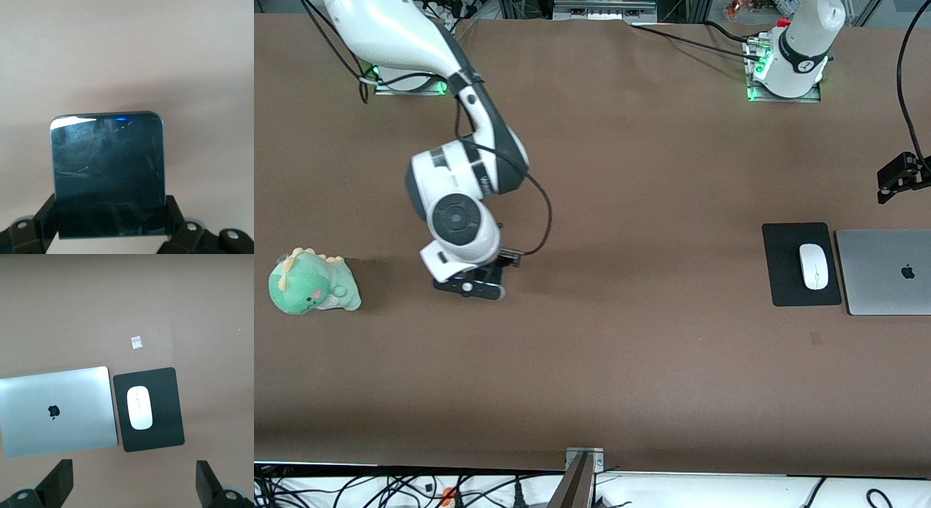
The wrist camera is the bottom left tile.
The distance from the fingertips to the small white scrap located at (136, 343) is 41 centimetres.
